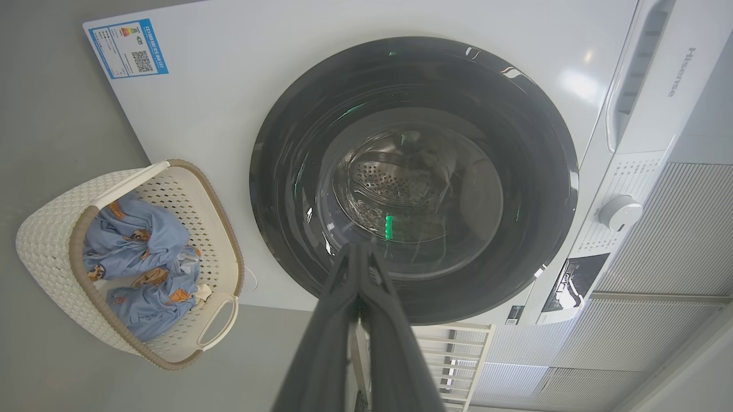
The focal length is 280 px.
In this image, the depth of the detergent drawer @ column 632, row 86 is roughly 31.4 centimetres.
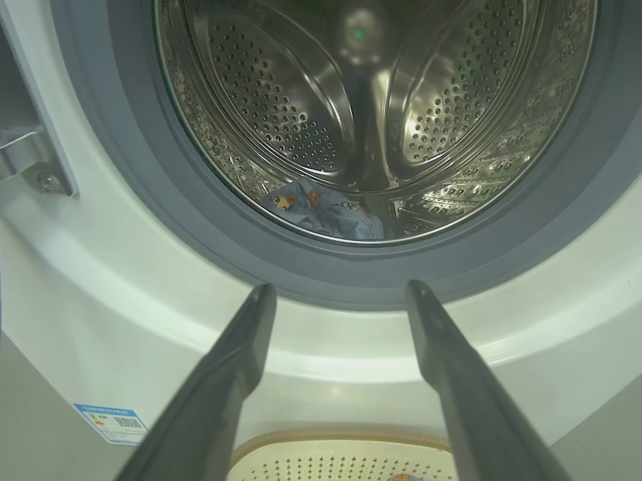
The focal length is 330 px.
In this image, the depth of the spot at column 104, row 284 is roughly 24.2 centimetres.
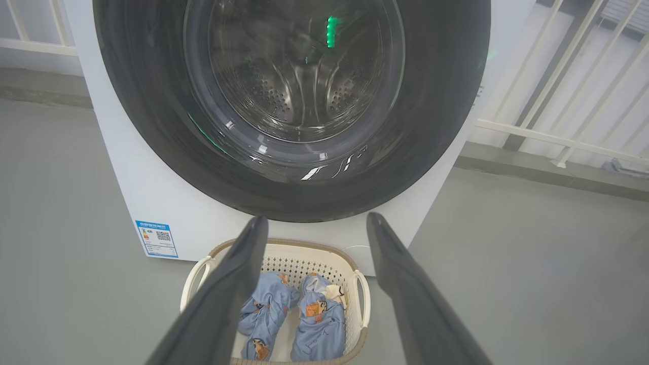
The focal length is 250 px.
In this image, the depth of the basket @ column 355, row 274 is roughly 47.0 centimetres.
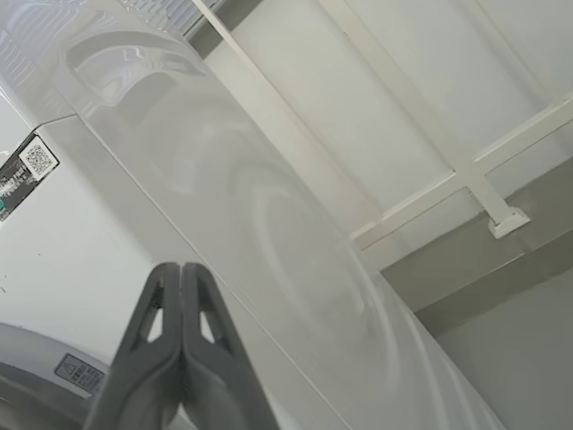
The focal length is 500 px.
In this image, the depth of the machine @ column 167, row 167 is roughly 38.2 centimetres.
